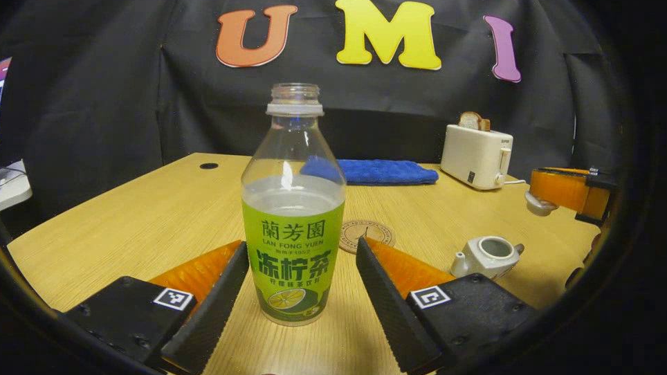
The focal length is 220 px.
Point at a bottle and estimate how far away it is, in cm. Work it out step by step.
Location: (293, 176)
Opposite edges: (242, 204), (343, 204)
Size in pixels = 343 − 242 = 101 px
Real size ≈ 5.6 cm
Depth = focal length × real size / size in pixels = 220 × 5.6 / 101 = 12.2 cm
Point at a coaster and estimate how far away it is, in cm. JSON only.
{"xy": [354, 228], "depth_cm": 28.5}
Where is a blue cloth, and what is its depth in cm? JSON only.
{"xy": [376, 171], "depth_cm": 48.7}
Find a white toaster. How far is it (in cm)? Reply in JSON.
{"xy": [477, 149], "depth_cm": 41.0}
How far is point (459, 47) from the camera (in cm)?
53.5
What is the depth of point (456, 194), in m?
0.398
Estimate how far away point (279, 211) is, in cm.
10.8
